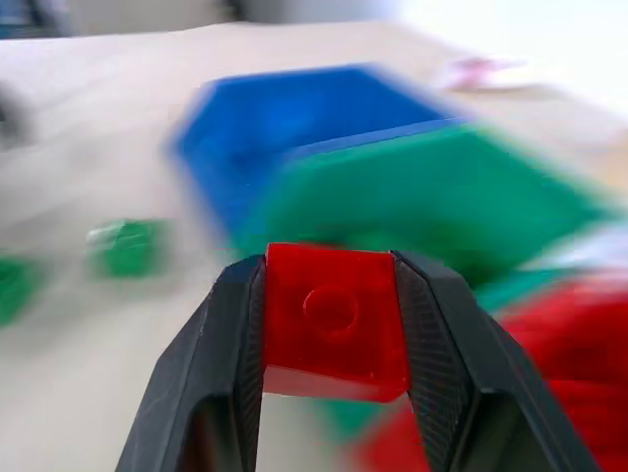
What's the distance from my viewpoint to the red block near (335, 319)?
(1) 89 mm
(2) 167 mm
(1) 89 mm

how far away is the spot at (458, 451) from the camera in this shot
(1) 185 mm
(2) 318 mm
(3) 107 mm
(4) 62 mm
(4) 62 mm

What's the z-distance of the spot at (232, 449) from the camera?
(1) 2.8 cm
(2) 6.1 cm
(2) 6.1 cm

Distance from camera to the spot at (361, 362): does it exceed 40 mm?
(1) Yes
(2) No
(1) Yes

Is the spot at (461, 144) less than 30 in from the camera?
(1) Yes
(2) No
(1) Yes

